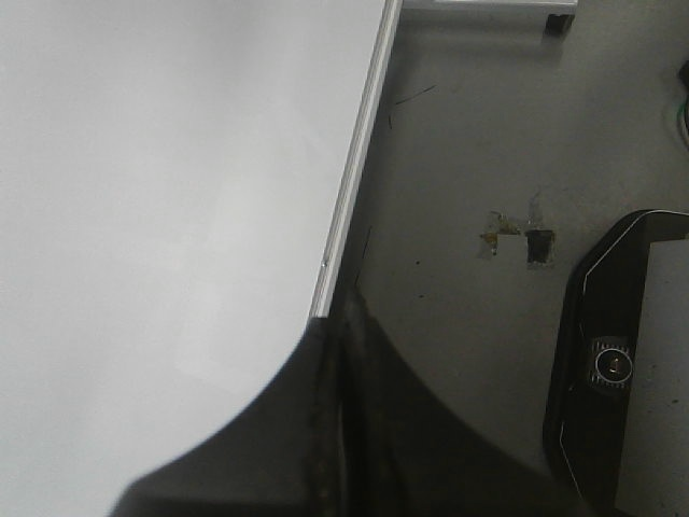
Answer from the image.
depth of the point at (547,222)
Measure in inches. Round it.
About 39 in from the camera.
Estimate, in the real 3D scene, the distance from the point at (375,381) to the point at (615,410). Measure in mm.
roughly 795 mm
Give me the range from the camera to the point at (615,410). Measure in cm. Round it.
I'd say 75 cm.
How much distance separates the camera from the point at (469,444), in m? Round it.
It's 0.07 m away.
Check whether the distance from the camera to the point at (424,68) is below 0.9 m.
No.
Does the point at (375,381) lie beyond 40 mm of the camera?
Yes.
